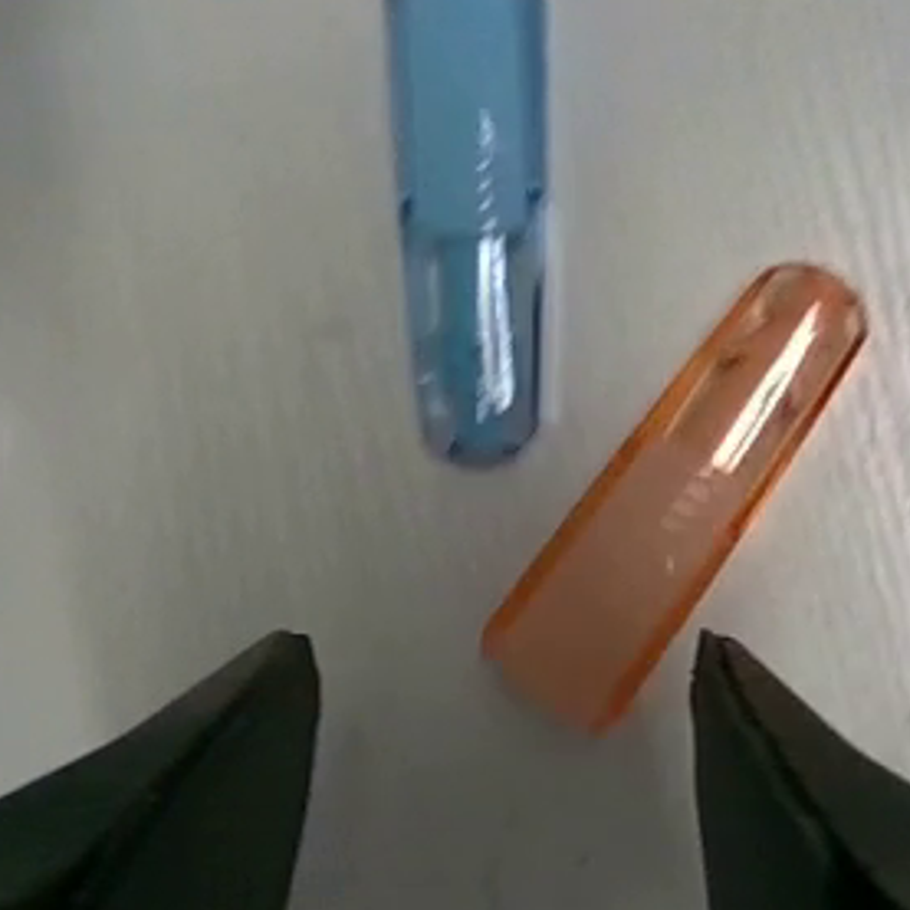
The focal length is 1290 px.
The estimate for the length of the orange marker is eight centimetres.
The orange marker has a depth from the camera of twenty-one centimetres.
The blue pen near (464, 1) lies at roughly twenty-one centimetres from the camera.
